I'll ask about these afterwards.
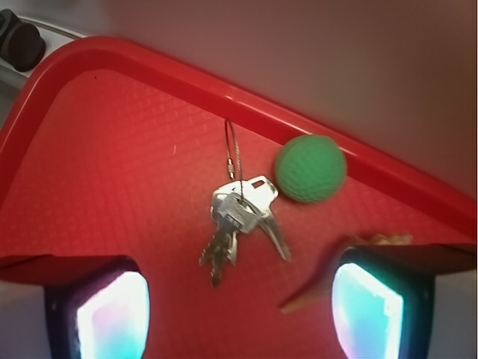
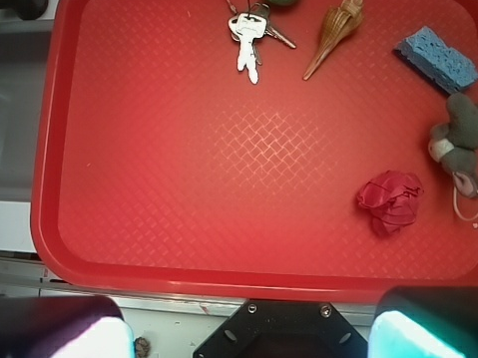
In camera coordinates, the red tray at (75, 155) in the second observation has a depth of 29 centimeters.
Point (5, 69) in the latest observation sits 34 centimeters from the camera.
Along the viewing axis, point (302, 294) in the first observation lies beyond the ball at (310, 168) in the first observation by 2 centimeters.
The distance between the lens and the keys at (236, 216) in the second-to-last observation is 16 centimeters.
